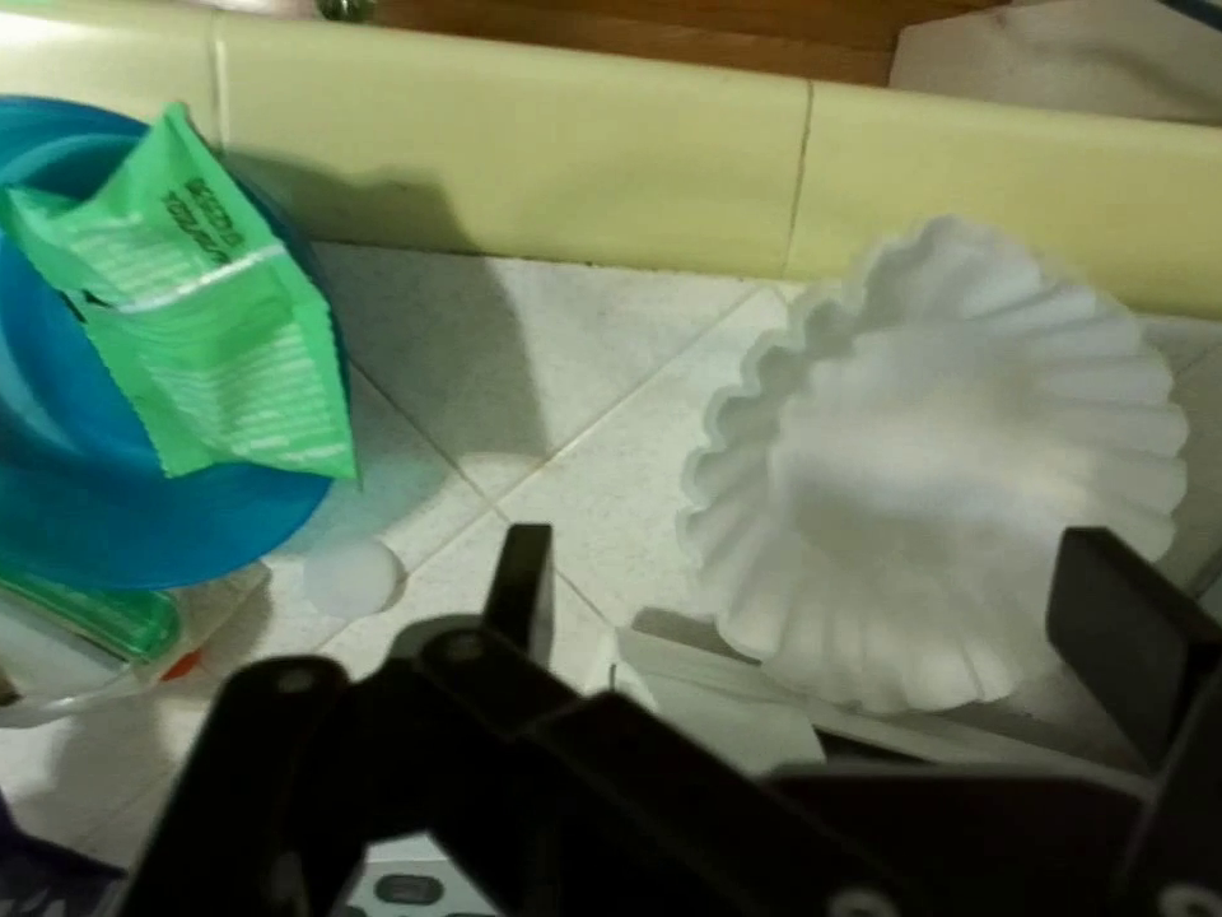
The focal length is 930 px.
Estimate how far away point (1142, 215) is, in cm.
27.4
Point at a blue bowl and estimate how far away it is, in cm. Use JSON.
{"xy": [94, 524], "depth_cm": 25.6}
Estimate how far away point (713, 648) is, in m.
0.317
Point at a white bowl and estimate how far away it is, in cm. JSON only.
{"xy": [937, 433], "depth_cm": 29.6}
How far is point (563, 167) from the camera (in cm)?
25.3
